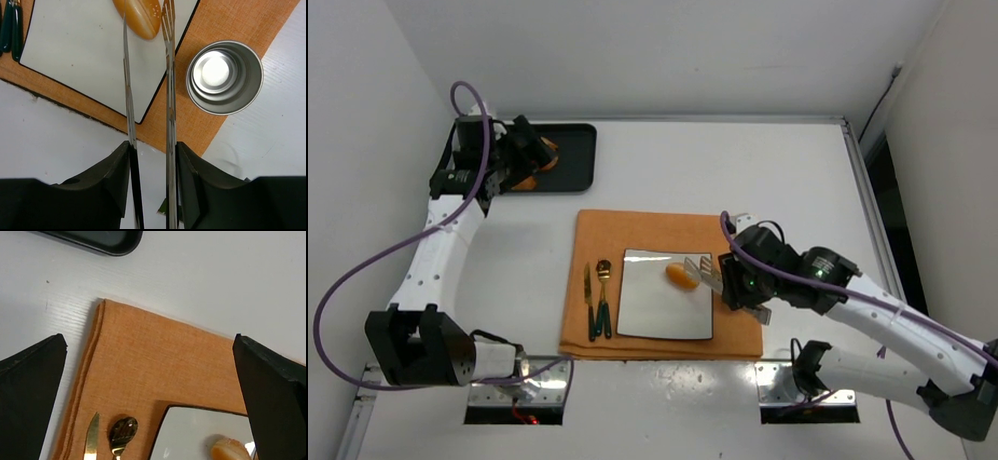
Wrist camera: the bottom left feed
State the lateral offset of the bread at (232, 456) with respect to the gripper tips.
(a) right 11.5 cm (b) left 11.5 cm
(a)
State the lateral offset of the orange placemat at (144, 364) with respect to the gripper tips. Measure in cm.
Left 1.7 cm.
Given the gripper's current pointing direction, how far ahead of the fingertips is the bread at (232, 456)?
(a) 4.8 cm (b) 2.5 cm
(b)
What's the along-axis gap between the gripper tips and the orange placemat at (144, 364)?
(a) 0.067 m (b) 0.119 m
(b)
